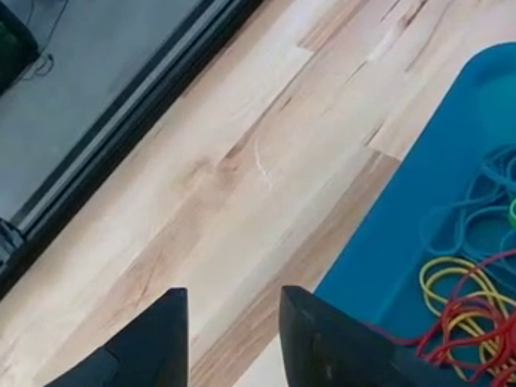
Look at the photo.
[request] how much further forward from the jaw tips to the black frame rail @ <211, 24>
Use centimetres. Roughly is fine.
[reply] 39
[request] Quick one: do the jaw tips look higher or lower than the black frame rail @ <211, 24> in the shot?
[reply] lower
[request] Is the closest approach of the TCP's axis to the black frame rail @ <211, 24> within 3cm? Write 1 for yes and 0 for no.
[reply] 0
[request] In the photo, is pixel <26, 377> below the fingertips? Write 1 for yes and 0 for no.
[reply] 1
